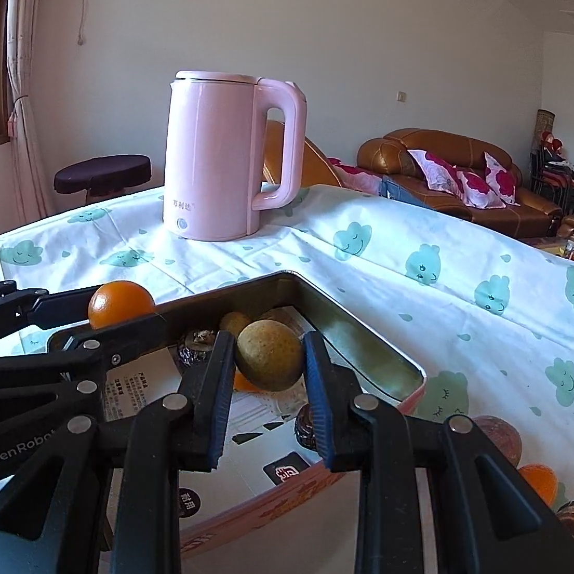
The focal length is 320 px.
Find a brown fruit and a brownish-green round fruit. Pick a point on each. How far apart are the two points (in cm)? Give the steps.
Brown fruit: at (511, 442), depth ≈ 11.2 cm
Brownish-green round fruit: at (269, 351), depth ≈ 10.8 cm
Offset in the image plane ≈ 14.8 cm
Depth offset = 11.2 - 10.8 = 0.4 cm
Total distance = √(offset in the image plane² + depth offset²) = √(14.8² + 0.4²) = 14.8 cm
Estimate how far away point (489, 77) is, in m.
2.370
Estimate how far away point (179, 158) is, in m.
0.387
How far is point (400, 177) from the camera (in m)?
2.056
